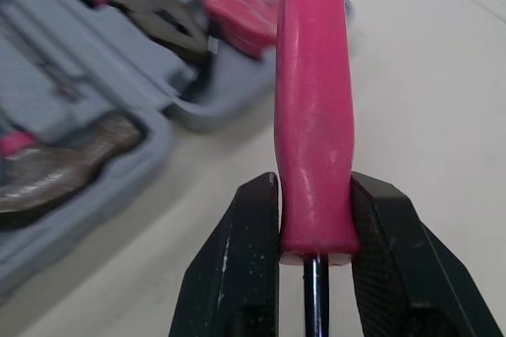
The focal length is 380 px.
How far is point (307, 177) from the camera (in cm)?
8.7
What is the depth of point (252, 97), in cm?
17.2
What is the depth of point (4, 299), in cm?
12.8
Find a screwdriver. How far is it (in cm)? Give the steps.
Pixel: (312, 112)
Endpoints: (281, 181), (350, 178)
Size in the image = √((350 − 281)² + (181 − 178)²) = 69 px
True size ≈ 1.6 cm
Distance from the camera = focal length × true size ÷ size in the image = 380 × 1.6 ÷ 69 = 8.8 cm
